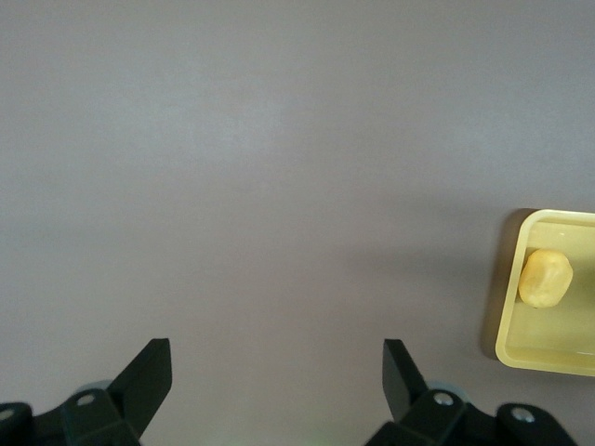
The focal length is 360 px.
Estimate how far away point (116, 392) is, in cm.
11.5
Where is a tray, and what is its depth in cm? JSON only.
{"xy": [510, 317], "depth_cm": 56.1}
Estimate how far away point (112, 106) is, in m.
0.569
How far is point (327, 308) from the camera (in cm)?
60.2
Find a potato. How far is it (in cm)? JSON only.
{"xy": [545, 278], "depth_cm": 52.1}
